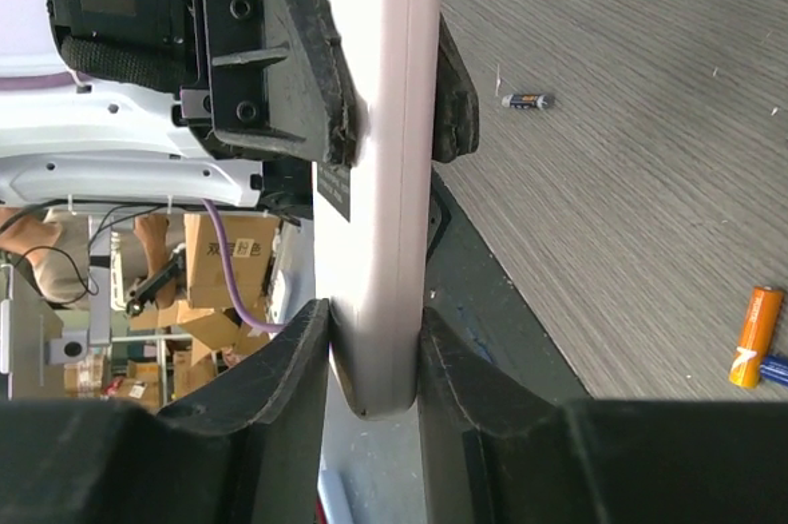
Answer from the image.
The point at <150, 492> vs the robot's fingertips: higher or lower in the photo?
lower
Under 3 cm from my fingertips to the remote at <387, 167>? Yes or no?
no
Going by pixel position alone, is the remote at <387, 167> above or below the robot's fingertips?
above
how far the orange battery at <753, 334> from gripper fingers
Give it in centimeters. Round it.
roughly 17 cm
